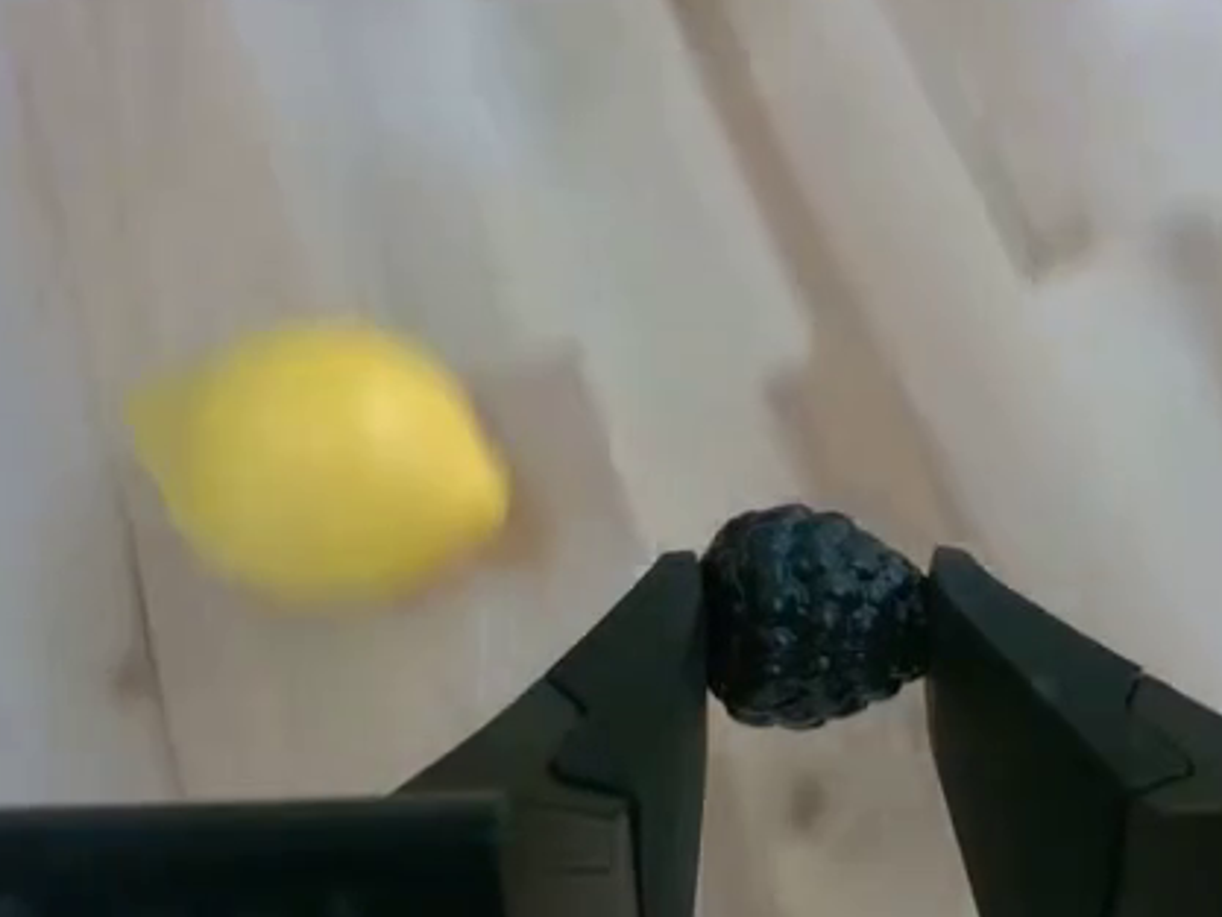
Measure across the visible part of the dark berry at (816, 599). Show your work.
Real size ≈ 2.3 cm
Edge pixels: (816, 511), (816, 728)
Apparent size = 728 - 511 = 217 px
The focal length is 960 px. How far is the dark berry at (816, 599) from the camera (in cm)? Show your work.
Distance = focal length · real size / apparent size = 960 · 2.3 / 217 = 10.2 cm
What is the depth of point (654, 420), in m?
0.181
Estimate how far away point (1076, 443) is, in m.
0.179
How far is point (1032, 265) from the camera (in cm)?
18.9
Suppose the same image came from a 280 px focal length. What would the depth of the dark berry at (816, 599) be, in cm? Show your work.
Distance = focal length · real size / apparent size = 280 · 2.3 / 217 = 3.0 cm
